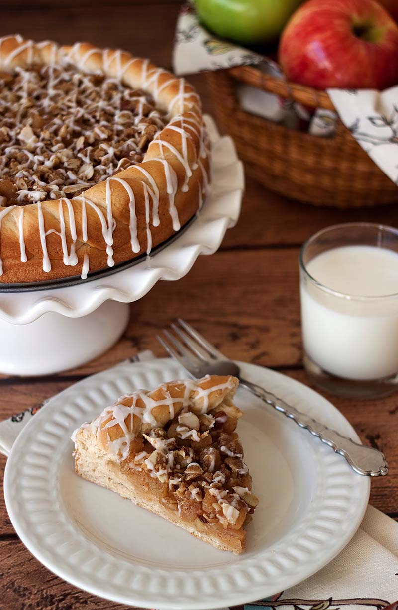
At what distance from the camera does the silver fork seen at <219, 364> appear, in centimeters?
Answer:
64.7
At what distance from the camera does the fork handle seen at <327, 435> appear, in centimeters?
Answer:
58.7
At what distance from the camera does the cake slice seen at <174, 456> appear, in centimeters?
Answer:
56.0
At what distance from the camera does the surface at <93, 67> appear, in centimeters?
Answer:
73.2
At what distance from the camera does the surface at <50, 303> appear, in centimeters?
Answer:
57.4
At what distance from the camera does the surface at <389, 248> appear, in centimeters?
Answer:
66.6
